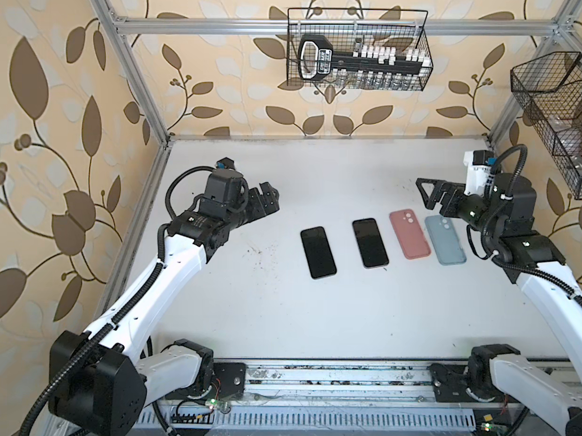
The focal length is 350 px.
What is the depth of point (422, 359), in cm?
78.8
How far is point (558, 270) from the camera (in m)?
0.514
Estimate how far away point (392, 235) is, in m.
0.986
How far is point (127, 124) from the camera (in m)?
1.056
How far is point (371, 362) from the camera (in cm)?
77.8
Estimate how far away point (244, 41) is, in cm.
98.6
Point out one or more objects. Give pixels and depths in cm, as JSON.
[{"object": "phone in pink case", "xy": [372, 253], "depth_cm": 94.7}, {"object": "aluminium front rail", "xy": [281, 393], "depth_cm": 74.1}, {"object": "back wire basket", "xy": [352, 48], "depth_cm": 82.2}, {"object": "black white tool in basket", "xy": [316, 59], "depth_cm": 85.2}, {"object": "aluminium cage frame", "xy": [120, 28], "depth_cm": 93.8}]
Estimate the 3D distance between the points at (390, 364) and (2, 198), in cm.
84.7
